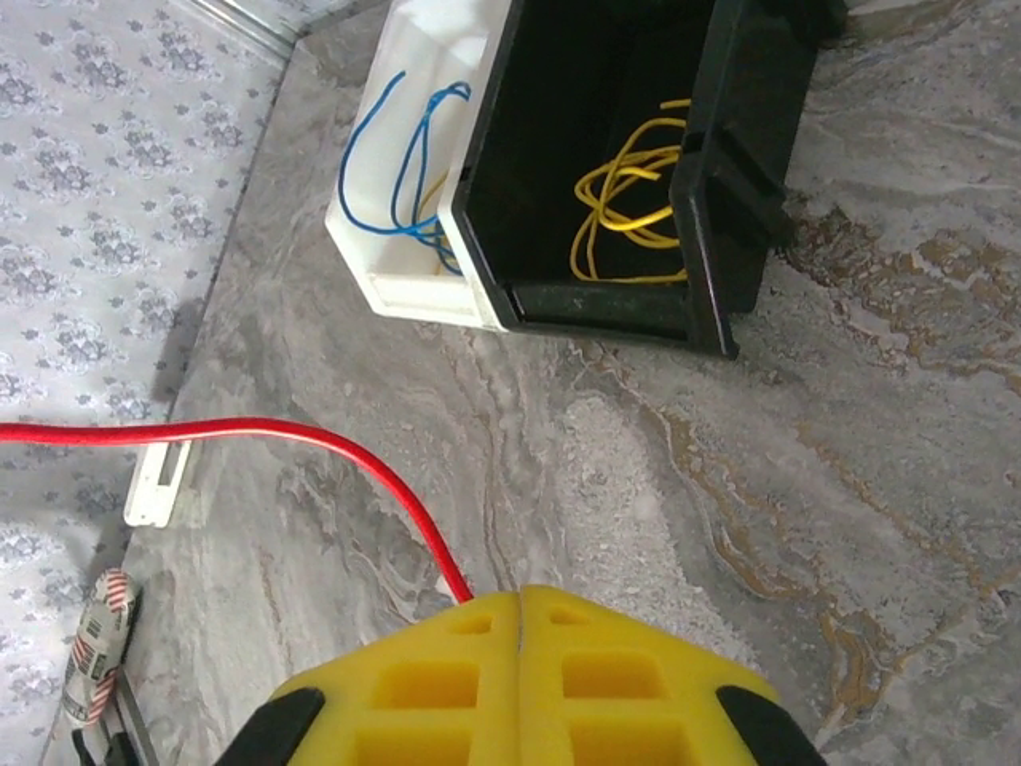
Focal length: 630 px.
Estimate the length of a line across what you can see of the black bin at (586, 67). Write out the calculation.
True span ≈ 13.0 cm
Opposite edges: (480, 114), (782, 192)
Span in the image = √((782 - 480)² + (192 - 114)²) = 312 px
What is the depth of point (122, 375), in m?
0.73
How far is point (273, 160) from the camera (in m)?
0.68
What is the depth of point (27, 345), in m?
0.66
